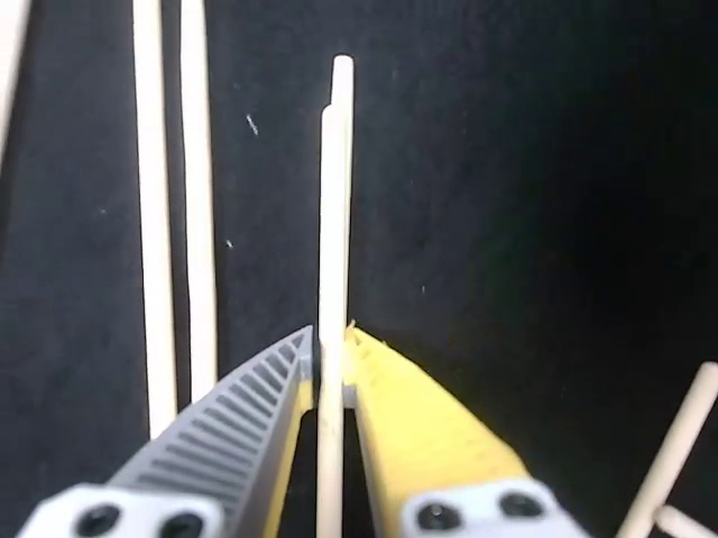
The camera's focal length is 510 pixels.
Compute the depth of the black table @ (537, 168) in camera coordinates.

5.0 in

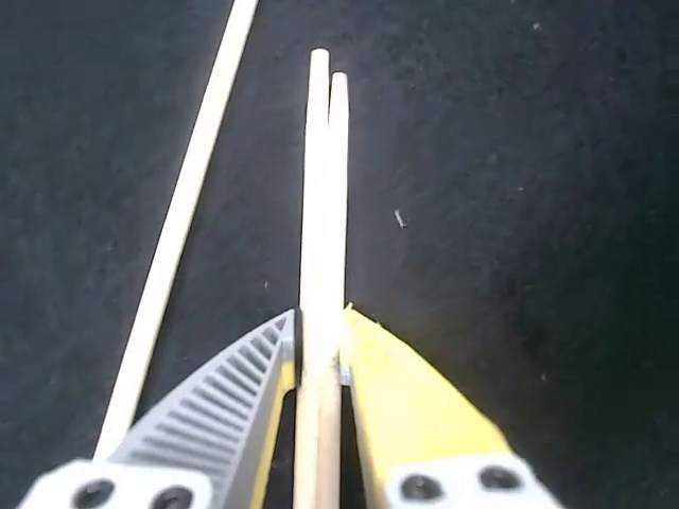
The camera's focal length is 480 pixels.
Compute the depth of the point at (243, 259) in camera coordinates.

6.1 in

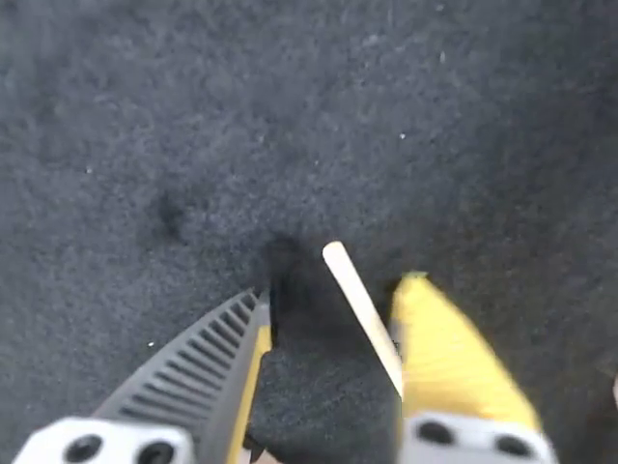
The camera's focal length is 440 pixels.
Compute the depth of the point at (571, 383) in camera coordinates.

5.8 in

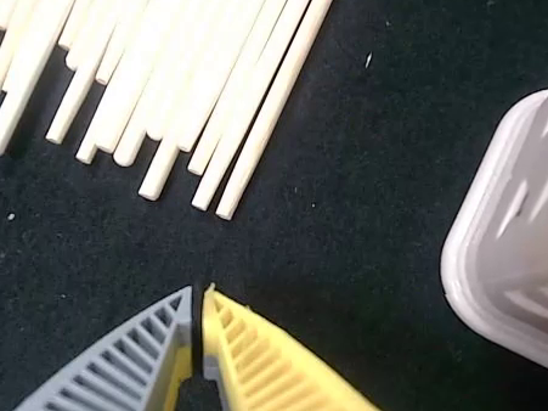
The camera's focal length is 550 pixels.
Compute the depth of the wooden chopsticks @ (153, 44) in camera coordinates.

6.5 in

